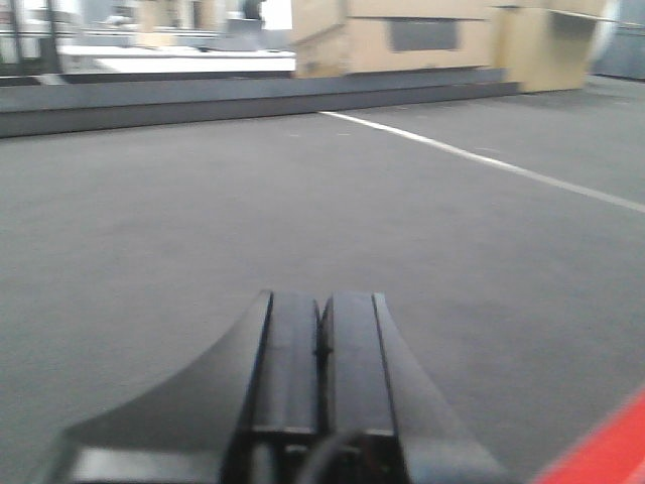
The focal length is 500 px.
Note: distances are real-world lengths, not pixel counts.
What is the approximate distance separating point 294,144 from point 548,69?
1.105 meters

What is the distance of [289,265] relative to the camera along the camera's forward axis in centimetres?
46.6

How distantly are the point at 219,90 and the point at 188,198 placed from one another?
49.1cm

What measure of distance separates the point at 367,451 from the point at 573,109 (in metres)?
1.456

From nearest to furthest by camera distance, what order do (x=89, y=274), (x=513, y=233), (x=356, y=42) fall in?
(x=89, y=274) → (x=513, y=233) → (x=356, y=42)

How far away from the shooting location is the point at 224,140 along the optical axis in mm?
911

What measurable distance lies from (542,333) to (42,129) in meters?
0.886

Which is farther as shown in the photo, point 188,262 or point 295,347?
point 188,262

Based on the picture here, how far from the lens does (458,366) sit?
33.8cm

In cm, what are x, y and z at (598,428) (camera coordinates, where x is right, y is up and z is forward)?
(16.6, -12.2, 28.9)

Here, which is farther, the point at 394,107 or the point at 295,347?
the point at 394,107

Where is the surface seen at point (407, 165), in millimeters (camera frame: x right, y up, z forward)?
(153, 84, 794)

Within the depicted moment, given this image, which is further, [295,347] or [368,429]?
[295,347]

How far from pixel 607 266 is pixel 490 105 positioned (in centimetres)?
96.7

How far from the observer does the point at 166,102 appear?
39.64 inches

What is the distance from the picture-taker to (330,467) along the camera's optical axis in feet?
0.247

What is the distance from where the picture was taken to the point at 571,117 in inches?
47.54

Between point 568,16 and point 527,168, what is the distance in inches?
40.57

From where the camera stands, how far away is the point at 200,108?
1.045 meters

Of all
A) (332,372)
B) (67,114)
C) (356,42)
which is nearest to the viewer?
(332,372)

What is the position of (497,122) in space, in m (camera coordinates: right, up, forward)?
(0.422, 0.218, 1.135)

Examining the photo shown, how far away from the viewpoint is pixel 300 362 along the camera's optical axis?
0.324 feet

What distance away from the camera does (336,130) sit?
1.021 metres
